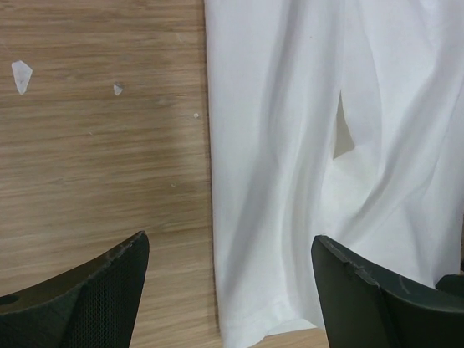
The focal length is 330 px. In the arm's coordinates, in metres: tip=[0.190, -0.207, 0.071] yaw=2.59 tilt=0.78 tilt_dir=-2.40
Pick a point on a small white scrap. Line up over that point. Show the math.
Small white scrap: pixel (22, 71)
Where the gripper would land: (208, 219)
Gap right in the picture ≈ -0.097 m
Gap up in the picture ≈ 0.083 m
Picture right, in the arm's axes = (cos(yaw), sin(yaw)) = (cos(2.59), sin(2.59)) = (-0.852, 0.524)
Picture up, in the arm's axes = (-sin(yaw), cos(yaw)) = (-0.524, -0.852)
Move = gap right · picture right + gap up · picture up = -0.097 · (-0.852, 0.524) + 0.083 · (-0.524, -0.852) = (0.039, -0.122) m
New position = tip + move = (0.190, -0.207) + (0.039, -0.122) = (0.229, -0.329) m
Distance to move = √(0.039² + (-0.122)²) = 0.128 m
Lined up already (within 0.02 m)? 0.128 ≥ 0.02, so no
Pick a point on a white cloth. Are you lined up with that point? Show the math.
White cloth: pixel (366, 171)
Where the gripper would land: (208, 219)
Gap right in the picture ≈ 0.106 m
Gap up in the picture ≈ 0.030 m
Picture right, in the arm's axes = (cos(yaw), sin(yaw)) = (cos(2.59), sin(2.59)) = (-0.852, 0.524)
Picture up, in the arm's axes = (-sin(yaw), cos(yaw)) = (-0.524, -0.852)
Move = gap right · picture right + gap up · picture up = 0.106 · (-0.852, 0.524) + 0.030 · (-0.524, -0.852) = (-0.106, 0.030) m
New position = tip + move = (0.190, -0.207) + (-0.106, 0.030) = (0.084, -0.177) m
Distance to move = √((-0.106)² + 0.030²) = 0.110 m
Lined up (within 0.02 m)? 0.110 ≥ 0.02, so no
